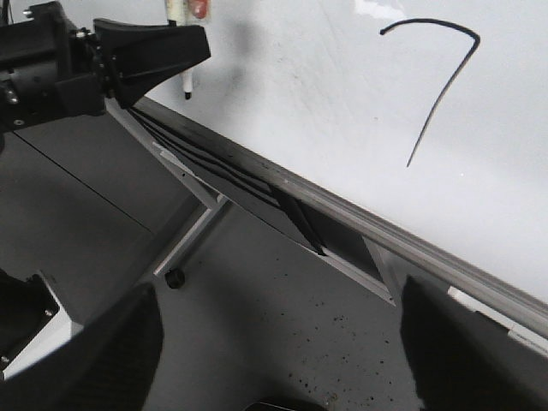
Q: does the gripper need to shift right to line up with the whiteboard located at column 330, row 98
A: Yep
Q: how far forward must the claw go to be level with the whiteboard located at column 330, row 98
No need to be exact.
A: Close to 8 in.
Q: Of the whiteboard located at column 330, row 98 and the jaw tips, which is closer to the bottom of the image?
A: The jaw tips are closer to the bottom edge than the whiteboard located at column 330, row 98.
